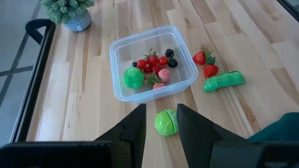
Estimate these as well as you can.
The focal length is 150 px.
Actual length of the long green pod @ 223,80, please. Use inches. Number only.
3.4
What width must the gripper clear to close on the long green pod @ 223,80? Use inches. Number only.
1.2
